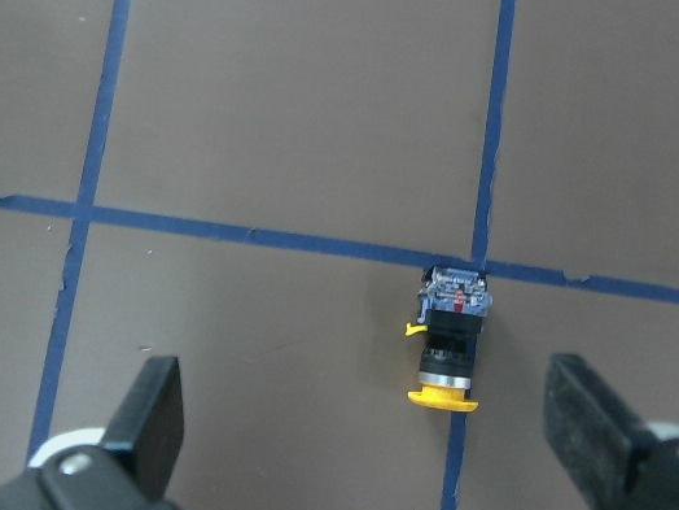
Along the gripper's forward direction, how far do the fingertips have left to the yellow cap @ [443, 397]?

158 millimeters

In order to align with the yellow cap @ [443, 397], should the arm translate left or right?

Right

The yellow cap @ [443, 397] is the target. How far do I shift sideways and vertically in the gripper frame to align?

54 millimeters right / 89 millimeters down

